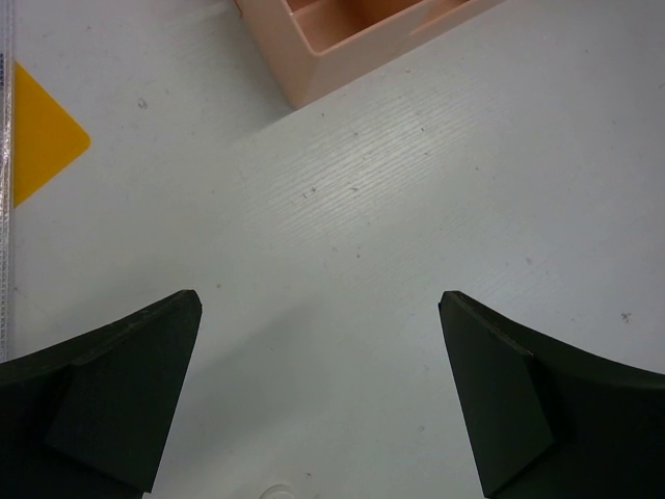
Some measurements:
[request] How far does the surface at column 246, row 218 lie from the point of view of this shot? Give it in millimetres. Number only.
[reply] 282
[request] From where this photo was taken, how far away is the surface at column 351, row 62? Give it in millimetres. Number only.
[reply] 246
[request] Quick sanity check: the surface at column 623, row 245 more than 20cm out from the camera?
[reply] yes
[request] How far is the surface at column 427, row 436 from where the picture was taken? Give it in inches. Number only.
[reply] 12.3
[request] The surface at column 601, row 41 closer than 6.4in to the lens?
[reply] no
